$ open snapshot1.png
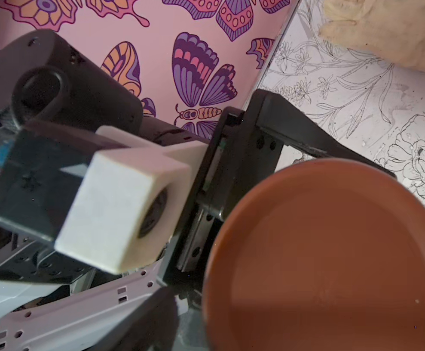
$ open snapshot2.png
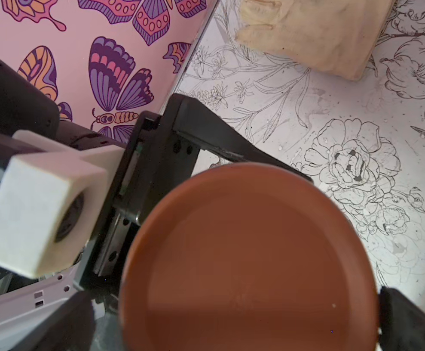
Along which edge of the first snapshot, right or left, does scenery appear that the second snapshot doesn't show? Left.
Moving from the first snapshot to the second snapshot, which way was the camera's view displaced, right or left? Right.
